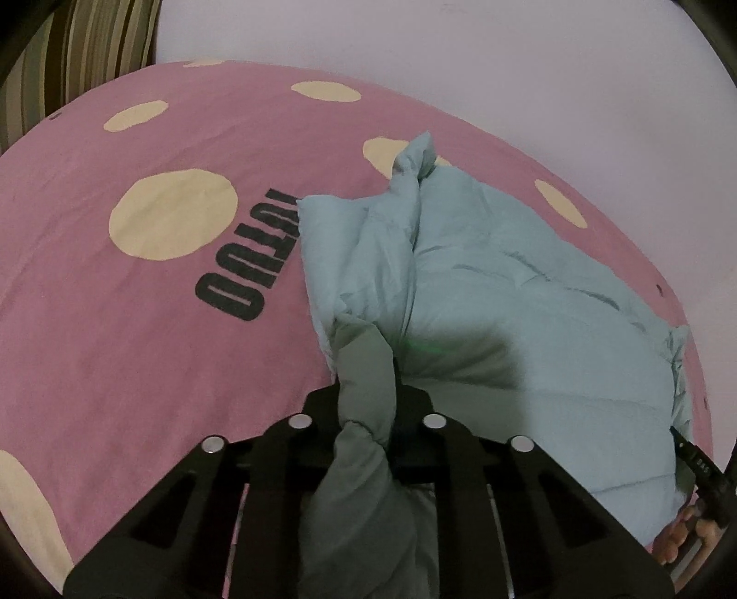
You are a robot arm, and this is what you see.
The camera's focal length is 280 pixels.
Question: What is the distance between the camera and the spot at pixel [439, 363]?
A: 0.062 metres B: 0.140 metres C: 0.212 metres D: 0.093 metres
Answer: B

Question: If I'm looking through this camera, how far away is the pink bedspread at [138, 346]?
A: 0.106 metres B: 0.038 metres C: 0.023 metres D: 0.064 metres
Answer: A

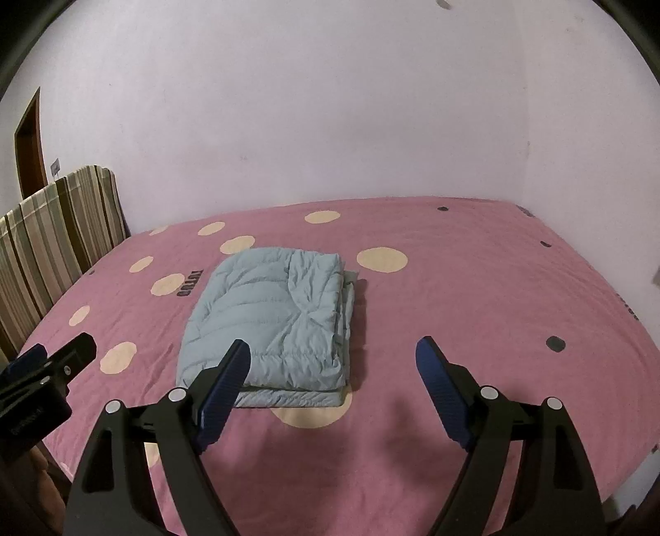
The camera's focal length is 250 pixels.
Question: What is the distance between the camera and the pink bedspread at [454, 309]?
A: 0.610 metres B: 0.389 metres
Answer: B

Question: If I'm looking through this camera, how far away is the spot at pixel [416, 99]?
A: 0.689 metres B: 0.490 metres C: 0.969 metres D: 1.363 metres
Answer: A

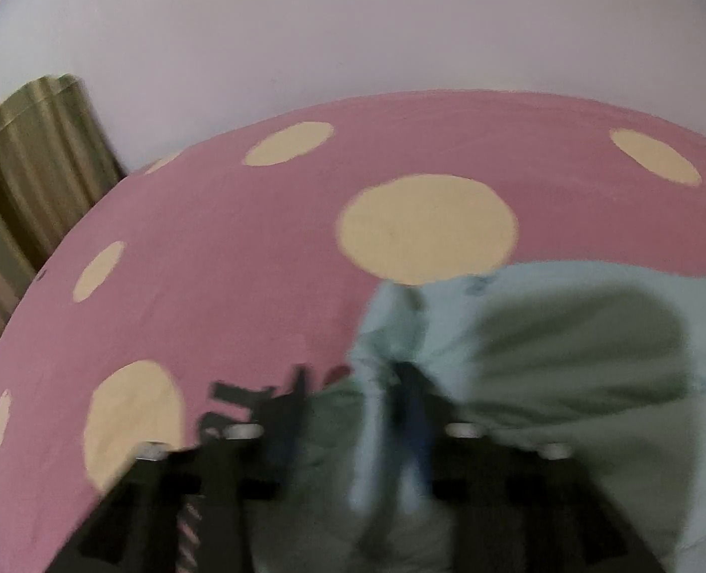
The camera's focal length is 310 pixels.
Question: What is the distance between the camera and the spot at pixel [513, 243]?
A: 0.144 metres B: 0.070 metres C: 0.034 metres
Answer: A

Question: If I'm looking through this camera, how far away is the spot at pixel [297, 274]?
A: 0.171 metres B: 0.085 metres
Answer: A

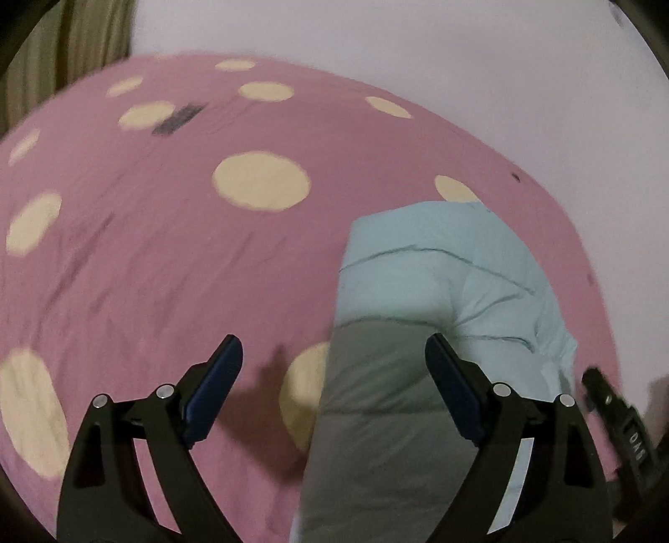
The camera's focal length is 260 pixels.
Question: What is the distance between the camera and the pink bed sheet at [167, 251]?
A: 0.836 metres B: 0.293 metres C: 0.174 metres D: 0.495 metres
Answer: C

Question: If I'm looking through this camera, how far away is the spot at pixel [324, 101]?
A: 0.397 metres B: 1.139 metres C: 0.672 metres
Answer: A

